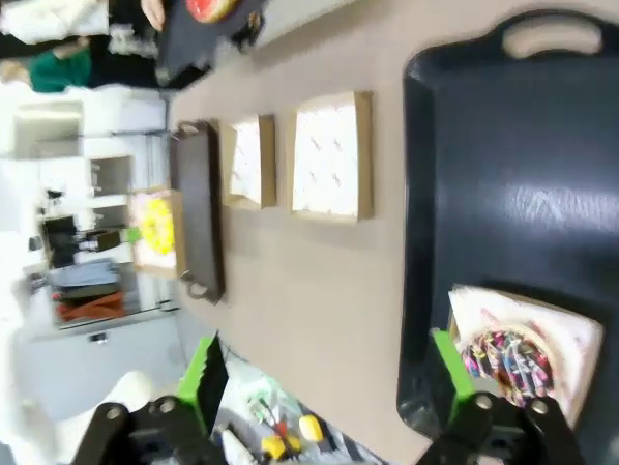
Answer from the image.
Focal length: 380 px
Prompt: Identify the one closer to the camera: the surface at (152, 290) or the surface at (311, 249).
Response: The surface at (311, 249).

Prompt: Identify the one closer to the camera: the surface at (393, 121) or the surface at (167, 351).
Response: The surface at (393, 121).

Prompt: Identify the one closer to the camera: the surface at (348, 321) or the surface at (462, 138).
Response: The surface at (462, 138).

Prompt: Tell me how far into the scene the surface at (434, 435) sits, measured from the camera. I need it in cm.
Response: 34.2 cm.

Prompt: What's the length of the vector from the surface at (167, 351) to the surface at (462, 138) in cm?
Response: 437.7 cm.

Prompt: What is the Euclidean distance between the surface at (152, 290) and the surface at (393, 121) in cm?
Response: 403.3 cm.

